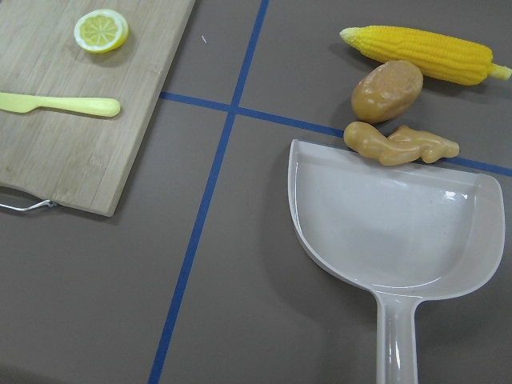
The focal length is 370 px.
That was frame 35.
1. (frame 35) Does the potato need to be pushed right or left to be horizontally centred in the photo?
left
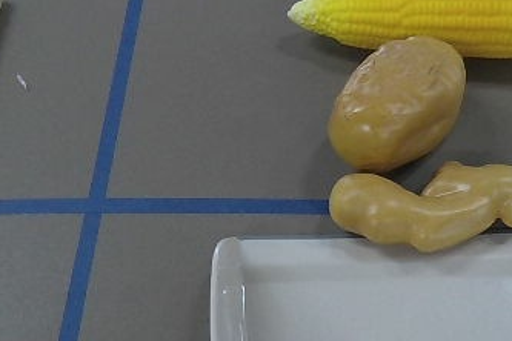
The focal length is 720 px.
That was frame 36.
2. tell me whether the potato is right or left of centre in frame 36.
right
